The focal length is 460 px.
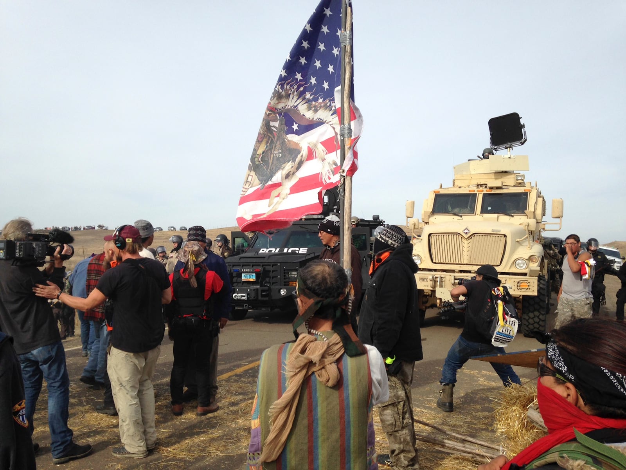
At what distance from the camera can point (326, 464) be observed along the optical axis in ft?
6.05

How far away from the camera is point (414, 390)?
5723 mm

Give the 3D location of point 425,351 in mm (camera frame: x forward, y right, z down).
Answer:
(7824, 1906, 1966)

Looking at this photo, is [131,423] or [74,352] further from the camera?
[74,352]

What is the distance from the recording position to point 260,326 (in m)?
10.5

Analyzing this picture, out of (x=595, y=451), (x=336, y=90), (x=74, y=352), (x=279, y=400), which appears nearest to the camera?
(x=595, y=451)

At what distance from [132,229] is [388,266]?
223cm

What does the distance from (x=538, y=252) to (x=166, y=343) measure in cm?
719

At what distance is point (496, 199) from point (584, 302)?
3680 millimetres

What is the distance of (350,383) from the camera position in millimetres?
1840

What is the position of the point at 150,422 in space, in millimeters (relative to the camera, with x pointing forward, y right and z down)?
(4031, -1411, 1625)

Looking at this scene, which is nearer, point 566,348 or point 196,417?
point 566,348

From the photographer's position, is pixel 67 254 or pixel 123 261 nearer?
pixel 123 261

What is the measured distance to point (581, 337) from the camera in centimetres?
130

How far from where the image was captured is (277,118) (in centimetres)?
452

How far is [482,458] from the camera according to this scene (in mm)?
3611

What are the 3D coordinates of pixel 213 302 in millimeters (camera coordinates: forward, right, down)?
(5160, -1105, 752)

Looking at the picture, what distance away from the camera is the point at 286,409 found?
69.2 inches

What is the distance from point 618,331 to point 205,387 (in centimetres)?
440

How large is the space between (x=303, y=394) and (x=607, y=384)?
3.35ft

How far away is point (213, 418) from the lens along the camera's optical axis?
488 cm

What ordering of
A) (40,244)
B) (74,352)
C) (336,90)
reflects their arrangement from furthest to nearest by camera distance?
(74,352), (336,90), (40,244)

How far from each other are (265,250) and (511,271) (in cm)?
542
